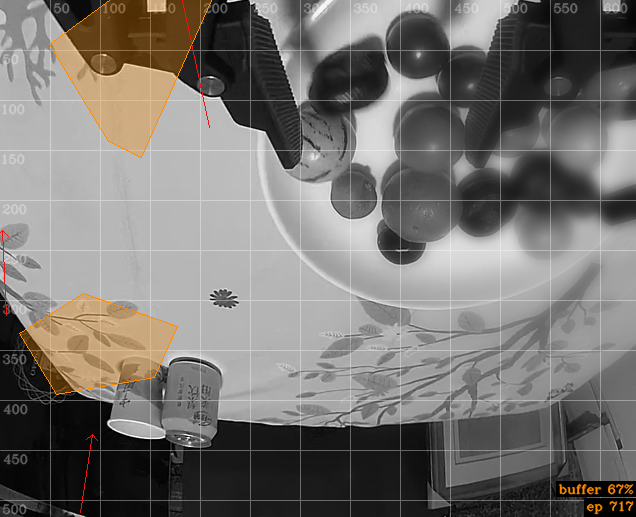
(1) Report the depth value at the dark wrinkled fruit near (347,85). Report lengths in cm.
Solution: Approximately 15.7 cm
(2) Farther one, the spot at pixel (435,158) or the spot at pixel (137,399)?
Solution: The spot at pixel (137,399)
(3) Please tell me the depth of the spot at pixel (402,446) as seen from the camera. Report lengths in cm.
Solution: Approximately 119.5 cm
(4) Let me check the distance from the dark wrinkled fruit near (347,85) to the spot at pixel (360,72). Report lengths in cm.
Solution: Approximately 0.9 cm
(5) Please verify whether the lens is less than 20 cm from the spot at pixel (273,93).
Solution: Yes
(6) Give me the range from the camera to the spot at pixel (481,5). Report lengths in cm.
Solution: Approximately 14.9 cm
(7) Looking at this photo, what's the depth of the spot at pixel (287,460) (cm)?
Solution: Approximately 112.1 cm
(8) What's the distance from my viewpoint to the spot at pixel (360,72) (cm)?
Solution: Approximately 15.6 cm
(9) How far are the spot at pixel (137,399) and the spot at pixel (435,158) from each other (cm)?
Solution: Approximately 38.9 cm
